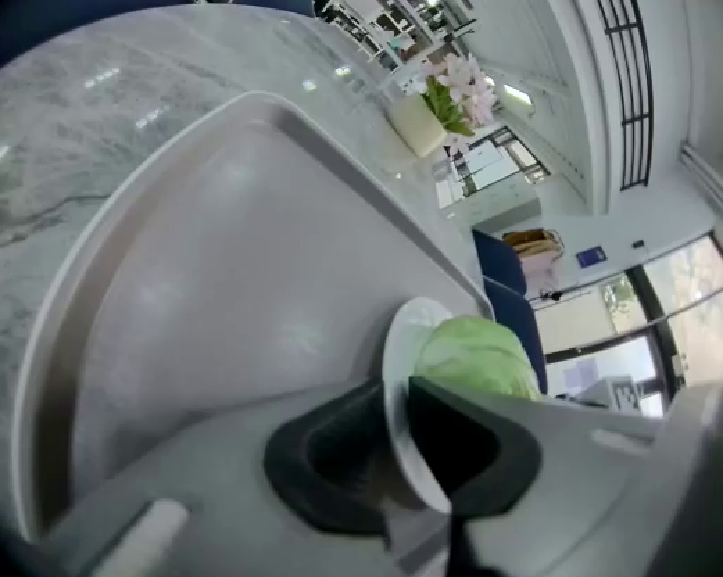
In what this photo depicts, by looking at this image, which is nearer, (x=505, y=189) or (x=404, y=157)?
(x=404, y=157)

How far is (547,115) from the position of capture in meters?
2.09

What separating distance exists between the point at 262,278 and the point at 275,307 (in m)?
0.02

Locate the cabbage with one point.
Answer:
(478, 357)

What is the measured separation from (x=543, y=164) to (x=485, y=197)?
170.7 centimetres

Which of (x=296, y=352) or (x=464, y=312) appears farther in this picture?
(x=464, y=312)

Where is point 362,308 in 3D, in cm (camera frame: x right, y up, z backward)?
(0.1, -1.4, -14.3)

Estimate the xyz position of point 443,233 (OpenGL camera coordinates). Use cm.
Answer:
(14.3, 9.7, -34.1)

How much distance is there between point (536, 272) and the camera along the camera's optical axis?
8.436ft

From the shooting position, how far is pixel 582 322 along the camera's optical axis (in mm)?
2097

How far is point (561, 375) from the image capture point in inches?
85.94

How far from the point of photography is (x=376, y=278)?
0.16 metres

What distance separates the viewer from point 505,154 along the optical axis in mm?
3717

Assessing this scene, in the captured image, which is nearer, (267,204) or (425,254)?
(267,204)

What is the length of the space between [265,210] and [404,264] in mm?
126

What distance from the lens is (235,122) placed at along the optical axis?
9.5 centimetres

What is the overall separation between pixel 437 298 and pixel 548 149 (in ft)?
17.76

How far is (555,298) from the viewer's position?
2.24 m
